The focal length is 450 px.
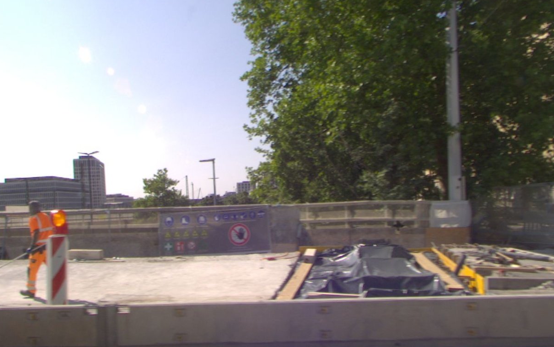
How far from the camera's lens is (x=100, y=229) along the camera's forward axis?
45.1 feet

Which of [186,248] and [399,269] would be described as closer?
[399,269]

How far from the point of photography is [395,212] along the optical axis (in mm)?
14583

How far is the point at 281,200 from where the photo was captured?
16230 millimetres

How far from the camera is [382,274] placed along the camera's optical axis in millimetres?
8838

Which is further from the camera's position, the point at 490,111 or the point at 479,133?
the point at 490,111

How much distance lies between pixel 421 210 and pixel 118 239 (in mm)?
9582

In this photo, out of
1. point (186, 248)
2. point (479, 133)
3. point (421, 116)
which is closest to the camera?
point (186, 248)

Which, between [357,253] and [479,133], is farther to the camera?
[479,133]

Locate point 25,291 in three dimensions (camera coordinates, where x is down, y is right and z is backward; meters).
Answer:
(2.11, -4.72, -7.92)

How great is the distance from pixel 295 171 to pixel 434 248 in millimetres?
6952

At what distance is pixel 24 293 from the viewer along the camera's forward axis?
26.1ft

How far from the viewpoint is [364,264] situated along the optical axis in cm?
937

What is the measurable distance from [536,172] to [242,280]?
402 inches

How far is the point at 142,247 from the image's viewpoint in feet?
45.2

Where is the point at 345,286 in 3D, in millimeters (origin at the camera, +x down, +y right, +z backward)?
(1909, 1190, -7953)

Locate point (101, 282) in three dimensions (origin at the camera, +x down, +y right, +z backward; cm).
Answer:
(222, -375, -920)

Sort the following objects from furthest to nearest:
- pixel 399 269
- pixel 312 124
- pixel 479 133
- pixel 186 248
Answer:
pixel 312 124 → pixel 479 133 → pixel 186 248 → pixel 399 269

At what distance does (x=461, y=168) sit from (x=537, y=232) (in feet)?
10.5

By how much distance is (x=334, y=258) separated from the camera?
11791 millimetres

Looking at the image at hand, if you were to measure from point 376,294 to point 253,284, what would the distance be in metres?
3.05

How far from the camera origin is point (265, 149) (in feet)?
66.3

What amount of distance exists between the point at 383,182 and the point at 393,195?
0.81 m
